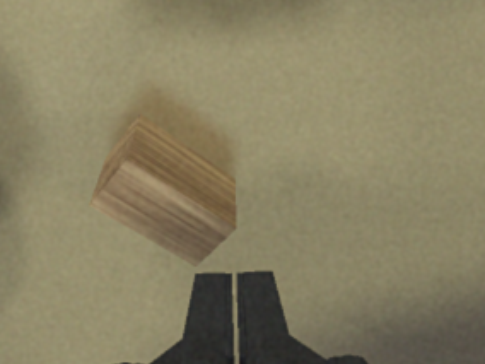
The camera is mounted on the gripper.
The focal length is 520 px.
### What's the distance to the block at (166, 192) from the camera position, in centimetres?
The camera is 20 cm from the block at (166, 192).

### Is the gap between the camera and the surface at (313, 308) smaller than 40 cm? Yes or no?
Yes.

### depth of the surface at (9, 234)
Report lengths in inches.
Depth: 10 in.

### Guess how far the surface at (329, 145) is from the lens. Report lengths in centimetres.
Maybe 23 cm.

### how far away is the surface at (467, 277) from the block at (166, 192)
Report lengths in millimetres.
~180 mm

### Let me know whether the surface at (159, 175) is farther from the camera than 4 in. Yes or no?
Yes.

